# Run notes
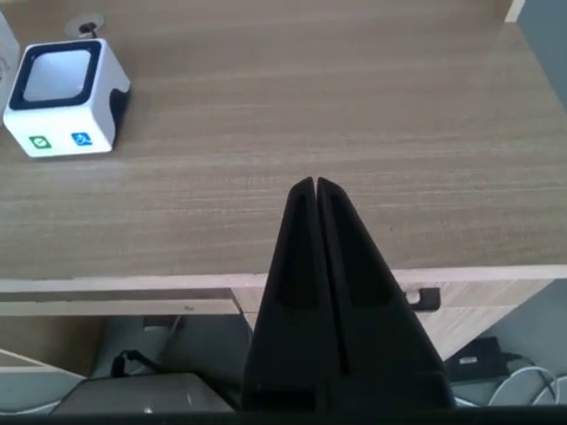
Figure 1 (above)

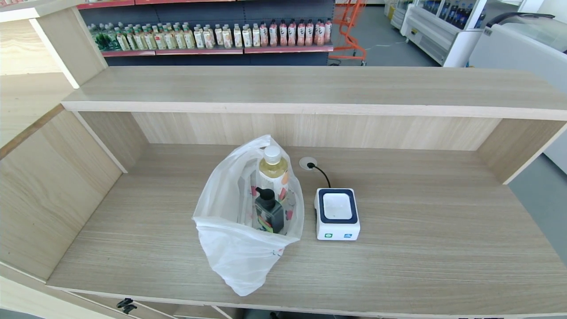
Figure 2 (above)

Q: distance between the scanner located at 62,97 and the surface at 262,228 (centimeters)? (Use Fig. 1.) 24.8
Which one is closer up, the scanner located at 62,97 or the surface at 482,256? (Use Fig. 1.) surface at 482,256
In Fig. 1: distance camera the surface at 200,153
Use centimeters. 41.0
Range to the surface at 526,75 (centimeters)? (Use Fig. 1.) 45.2
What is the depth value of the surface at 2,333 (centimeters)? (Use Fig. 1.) 73.0
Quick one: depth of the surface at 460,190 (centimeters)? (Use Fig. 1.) 37.1
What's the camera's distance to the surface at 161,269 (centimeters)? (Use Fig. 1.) 34.0
